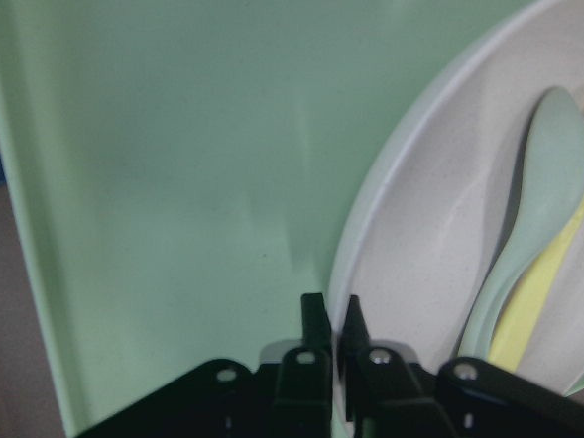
Query: How far does the spot at pixel (217, 384) sit from the spot at pixel (281, 327), in mm? Just the number.
Result: 88
Query: Is the spot at pixel (61, 95) more in the foreground than the spot at pixel (281, 327)?
Result: yes
Query: How far does the camera sit from the spot at pixel (424, 116), in mm? Just the number.
Result: 140
Query: Along the viewing direction, how far away is the spot at pixel (217, 384), in mm? Just the number.
Result: 103
Query: If you measured straight from the spot at pixel (61, 95) to the spot at pixel (424, 116) with a ruler, what would you get, in mm? Just the number.
Result: 106
Query: Please determine how far apart the spot at pixel (507, 219) and the spot at pixel (459, 17) are. Give it in mm. Just the number.
Result: 83
